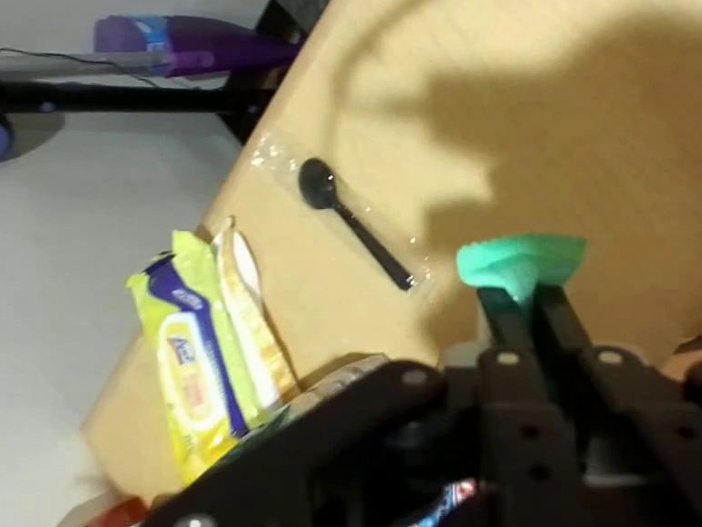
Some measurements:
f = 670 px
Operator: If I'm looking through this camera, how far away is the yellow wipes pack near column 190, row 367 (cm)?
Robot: 65.3 centimeters
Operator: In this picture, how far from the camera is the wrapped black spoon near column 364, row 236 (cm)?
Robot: 53.8 centimeters
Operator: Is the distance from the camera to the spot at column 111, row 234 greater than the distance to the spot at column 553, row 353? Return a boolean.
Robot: true
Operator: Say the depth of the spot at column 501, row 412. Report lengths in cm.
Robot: 10.2 centimeters
